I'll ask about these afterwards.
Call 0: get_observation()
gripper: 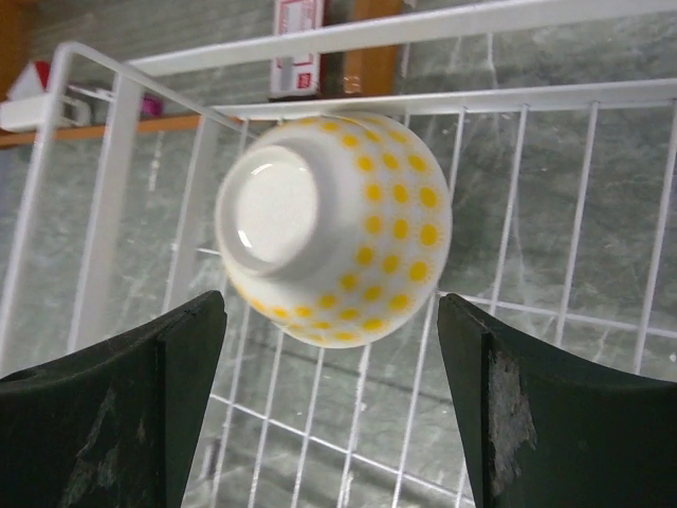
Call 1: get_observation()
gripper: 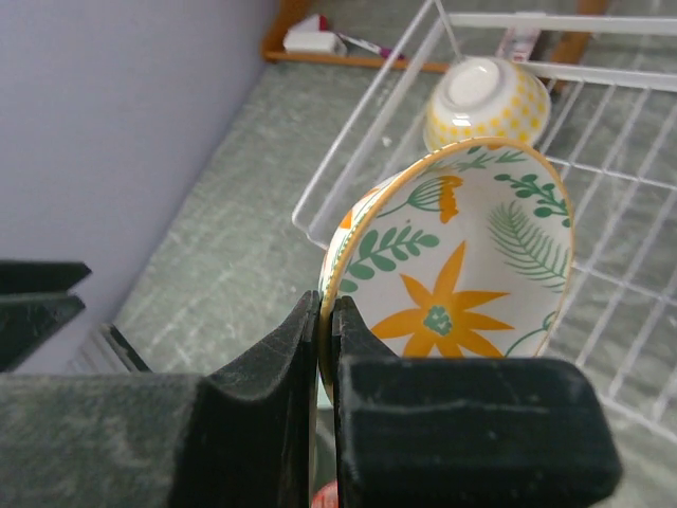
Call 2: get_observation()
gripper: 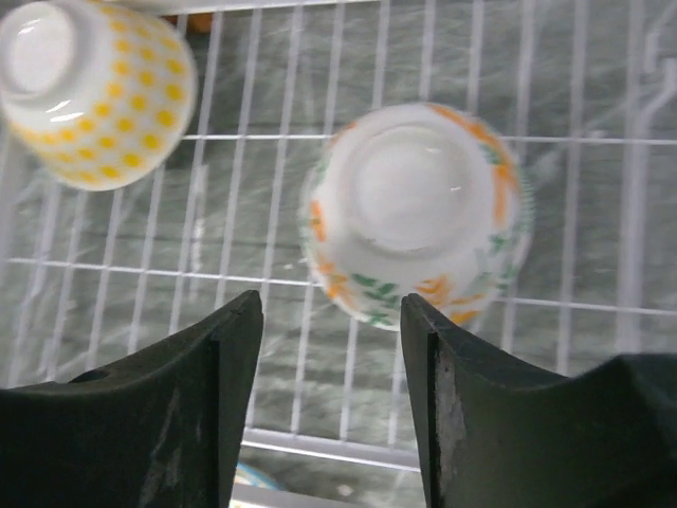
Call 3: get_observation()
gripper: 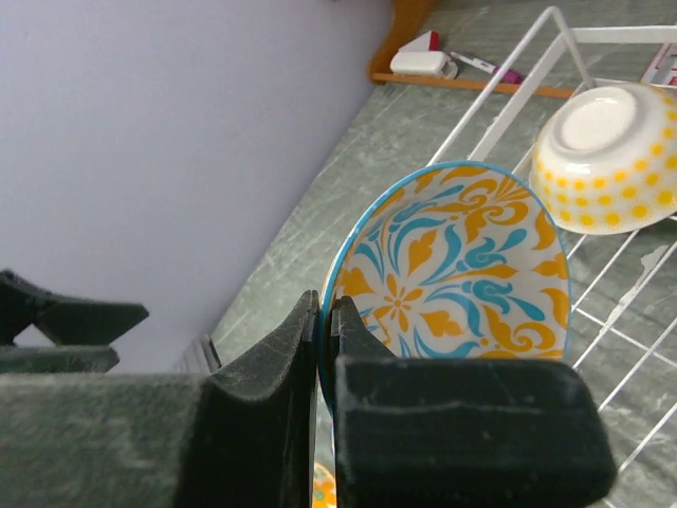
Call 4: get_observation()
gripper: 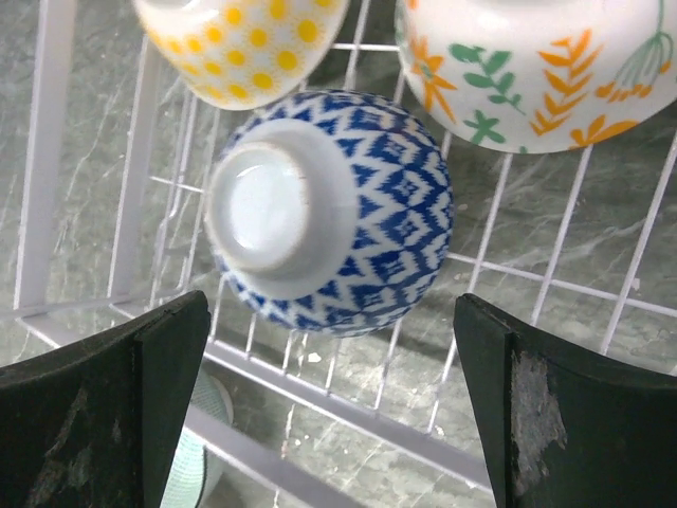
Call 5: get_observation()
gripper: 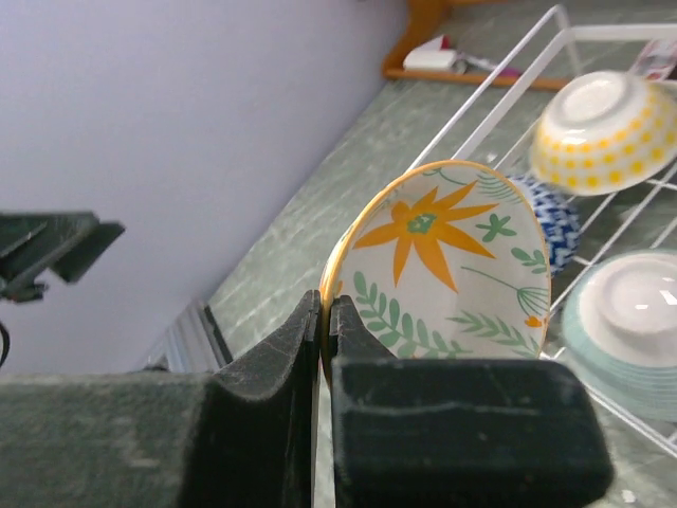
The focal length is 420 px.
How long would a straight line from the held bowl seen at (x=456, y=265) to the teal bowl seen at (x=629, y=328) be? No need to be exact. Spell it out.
Twelve centimetres
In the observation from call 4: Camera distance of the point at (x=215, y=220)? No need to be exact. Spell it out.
Sixteen centimetres
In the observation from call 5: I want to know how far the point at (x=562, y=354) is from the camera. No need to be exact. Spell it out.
Thirty-four centimetres
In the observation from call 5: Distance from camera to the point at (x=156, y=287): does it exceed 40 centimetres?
Yes
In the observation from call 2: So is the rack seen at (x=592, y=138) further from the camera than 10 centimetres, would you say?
Yes
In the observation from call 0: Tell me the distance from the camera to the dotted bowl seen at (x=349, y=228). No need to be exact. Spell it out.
Sixteen centimetres
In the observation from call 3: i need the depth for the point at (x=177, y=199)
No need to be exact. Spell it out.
Sixty-four centimetres
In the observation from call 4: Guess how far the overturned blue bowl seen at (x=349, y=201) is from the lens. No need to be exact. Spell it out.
Fifteen centimetres
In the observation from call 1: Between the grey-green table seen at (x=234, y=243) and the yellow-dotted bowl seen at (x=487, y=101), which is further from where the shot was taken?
The grey-green table
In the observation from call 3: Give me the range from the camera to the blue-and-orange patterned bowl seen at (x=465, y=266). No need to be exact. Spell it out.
Nineteen centimetres
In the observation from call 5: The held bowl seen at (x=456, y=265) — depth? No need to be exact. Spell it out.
Nineteen centimetres
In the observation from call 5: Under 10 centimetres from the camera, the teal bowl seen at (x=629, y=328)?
No
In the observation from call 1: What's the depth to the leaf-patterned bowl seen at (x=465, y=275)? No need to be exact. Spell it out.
Twenty centimetres
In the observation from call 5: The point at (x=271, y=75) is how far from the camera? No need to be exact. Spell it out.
Sixty-nine centimetres
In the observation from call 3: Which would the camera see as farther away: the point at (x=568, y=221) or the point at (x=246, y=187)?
The point at (x=246, y=187)
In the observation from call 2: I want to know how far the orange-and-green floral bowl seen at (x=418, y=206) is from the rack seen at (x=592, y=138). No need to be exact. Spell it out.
Fifteen centimetres
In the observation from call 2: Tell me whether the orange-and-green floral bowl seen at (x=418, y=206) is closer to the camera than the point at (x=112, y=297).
Yes
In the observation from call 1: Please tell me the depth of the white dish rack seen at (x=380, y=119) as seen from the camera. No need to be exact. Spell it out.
Forty centimetres
